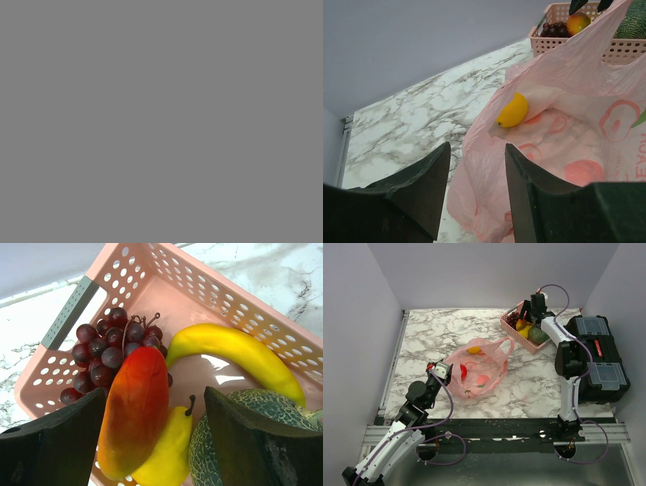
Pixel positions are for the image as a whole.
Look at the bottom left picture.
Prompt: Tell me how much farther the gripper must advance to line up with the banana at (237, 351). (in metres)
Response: 0.059 metres

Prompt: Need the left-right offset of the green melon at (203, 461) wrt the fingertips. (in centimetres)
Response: right: 3.7 centimetres

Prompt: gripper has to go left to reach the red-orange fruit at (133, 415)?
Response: yes

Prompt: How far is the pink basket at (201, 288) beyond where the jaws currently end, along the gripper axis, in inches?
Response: 3.8 inches

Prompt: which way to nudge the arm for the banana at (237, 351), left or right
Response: right

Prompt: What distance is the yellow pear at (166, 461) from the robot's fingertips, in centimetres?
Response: 7.3 centimetres

